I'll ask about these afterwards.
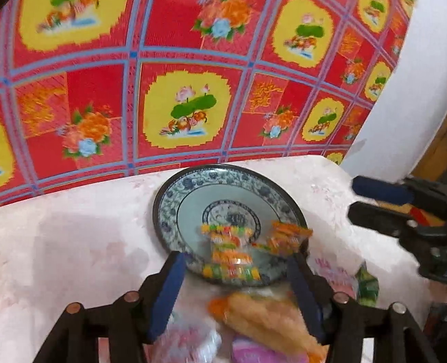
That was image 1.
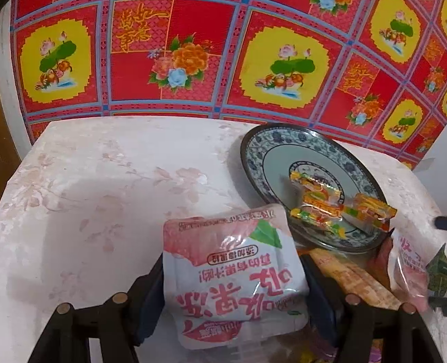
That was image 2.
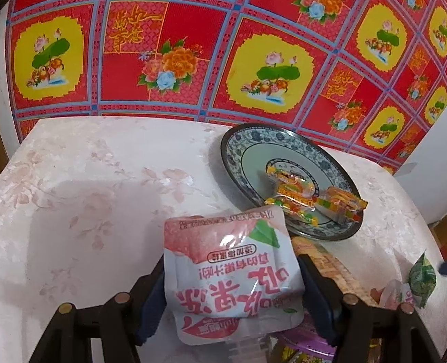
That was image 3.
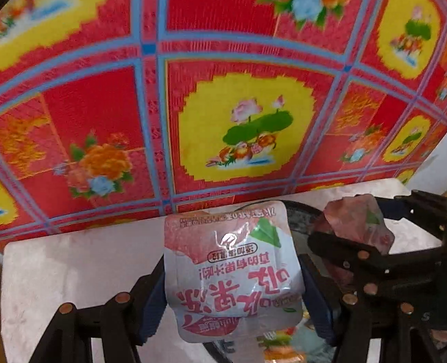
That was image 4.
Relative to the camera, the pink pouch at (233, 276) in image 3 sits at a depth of 9.4 cm.
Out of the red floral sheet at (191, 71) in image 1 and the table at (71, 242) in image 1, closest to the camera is the table.
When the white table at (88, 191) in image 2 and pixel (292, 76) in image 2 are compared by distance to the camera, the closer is the white table at (88, 191) in image 2.
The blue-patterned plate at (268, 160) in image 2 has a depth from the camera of 20.7 cm.
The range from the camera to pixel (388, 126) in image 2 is 30.6 cm.
